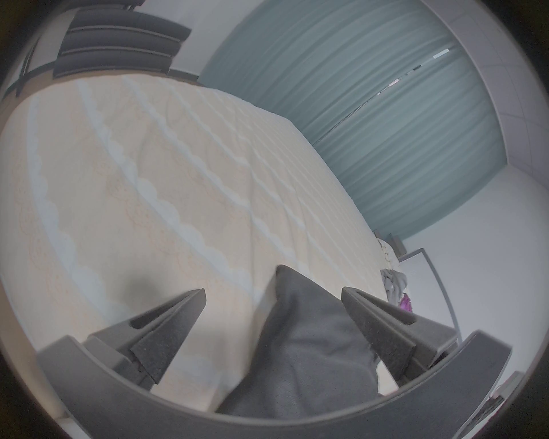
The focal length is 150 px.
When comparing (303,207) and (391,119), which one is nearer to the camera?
(303,207)

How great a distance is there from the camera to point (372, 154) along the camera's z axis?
1.26 m

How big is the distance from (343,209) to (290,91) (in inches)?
52.88

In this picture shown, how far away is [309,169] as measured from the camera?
21.89 inches

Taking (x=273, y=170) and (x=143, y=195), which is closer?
(x=143, y=195)

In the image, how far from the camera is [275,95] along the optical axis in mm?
1238

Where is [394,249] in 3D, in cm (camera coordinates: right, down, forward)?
(151.0, 37.3, 153.2)

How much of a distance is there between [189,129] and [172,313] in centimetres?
21.7

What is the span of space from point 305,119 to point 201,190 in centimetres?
155.2

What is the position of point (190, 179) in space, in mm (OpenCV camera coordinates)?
(-86, -42, 137)

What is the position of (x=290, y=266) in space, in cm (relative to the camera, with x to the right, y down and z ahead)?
(2.2, 6.0, 18.5)

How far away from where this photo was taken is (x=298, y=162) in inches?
18.83

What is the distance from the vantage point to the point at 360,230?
0.76 m

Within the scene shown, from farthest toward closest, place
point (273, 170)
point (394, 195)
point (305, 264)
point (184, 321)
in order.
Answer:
point (394, 195) → point (273, 170) → point (305, 264) → point (184, 321)

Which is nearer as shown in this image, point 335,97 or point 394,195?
point 335,97

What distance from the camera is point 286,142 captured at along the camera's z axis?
1.750 ft

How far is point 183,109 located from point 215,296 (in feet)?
0.88

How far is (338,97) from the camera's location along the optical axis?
1078 mm

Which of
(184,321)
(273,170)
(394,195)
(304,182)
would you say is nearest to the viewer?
(184,321)

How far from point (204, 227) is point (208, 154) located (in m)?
0.11

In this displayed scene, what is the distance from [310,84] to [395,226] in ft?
6.21

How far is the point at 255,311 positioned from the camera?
0.12 meters

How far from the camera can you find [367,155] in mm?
1278
